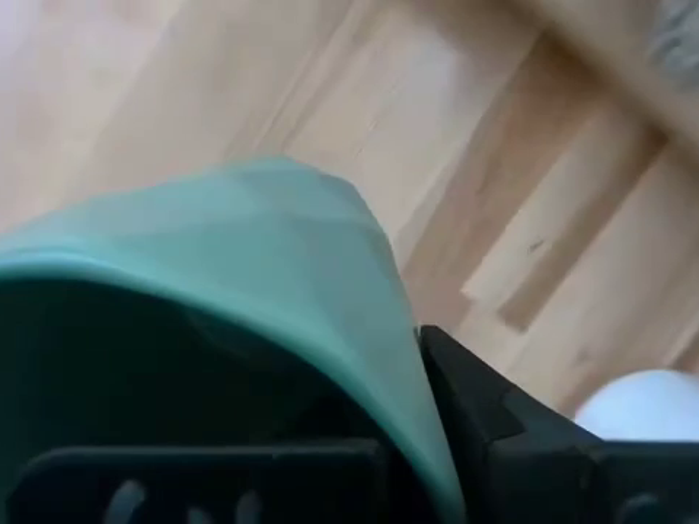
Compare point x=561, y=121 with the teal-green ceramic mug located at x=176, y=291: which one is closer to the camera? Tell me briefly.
It looks like the teal-green ceramic mug located at x=176, y=291 is nearer.

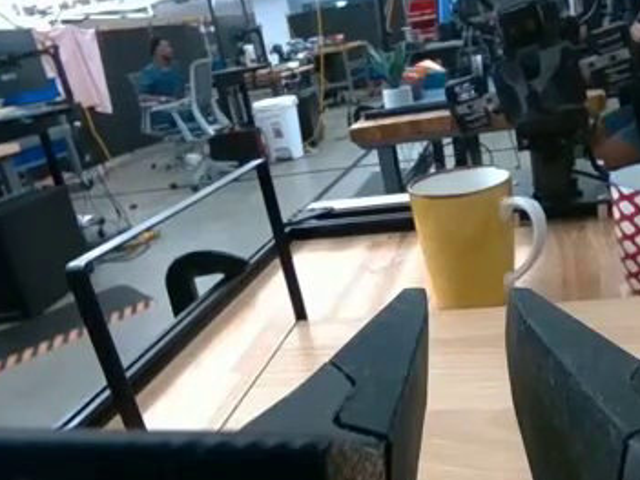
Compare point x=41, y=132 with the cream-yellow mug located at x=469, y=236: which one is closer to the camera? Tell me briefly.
It looks like the cream-yellow mug located at x=469, y=236 is nearer.

